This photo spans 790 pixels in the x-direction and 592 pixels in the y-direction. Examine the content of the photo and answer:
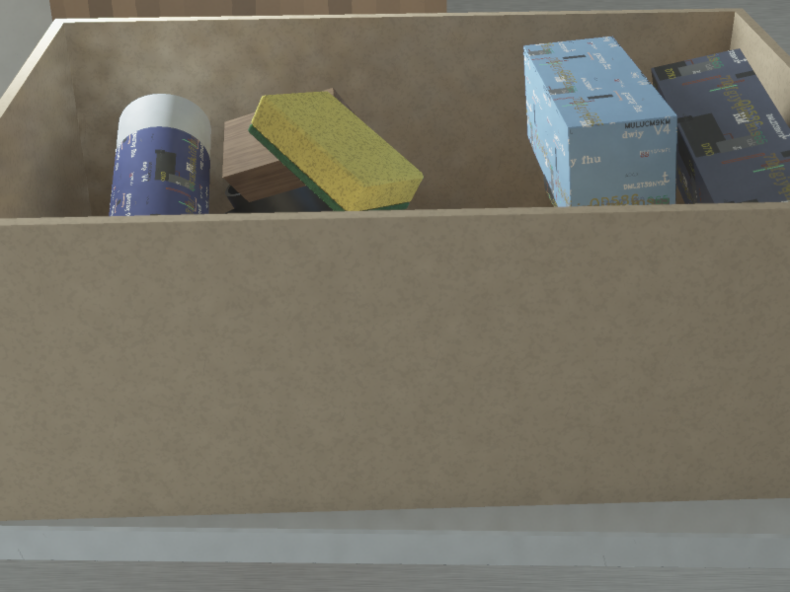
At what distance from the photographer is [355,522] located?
0.801m

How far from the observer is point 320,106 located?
2.857ft

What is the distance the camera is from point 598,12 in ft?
3.443

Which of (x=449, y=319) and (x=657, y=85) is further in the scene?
(x=657, y=85)

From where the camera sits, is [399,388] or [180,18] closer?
[399,388]

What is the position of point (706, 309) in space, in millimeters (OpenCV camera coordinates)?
(192, 8, 742)

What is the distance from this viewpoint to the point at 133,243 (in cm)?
70.4

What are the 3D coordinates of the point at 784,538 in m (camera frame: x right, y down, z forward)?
(0.255, 0.159, 0.788)

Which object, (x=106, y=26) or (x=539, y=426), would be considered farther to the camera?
(x=106, y=26)

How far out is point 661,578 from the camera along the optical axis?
5.735 ft

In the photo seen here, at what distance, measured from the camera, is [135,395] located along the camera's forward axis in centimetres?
75.7

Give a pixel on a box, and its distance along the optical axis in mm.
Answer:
[598,125], 766 mm

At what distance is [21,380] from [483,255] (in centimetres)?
29.7

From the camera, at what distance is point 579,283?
72.9 centimetres

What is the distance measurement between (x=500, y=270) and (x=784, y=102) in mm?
348

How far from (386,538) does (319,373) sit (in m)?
0.126

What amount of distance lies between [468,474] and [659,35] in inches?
18.56

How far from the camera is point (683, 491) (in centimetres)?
81.4
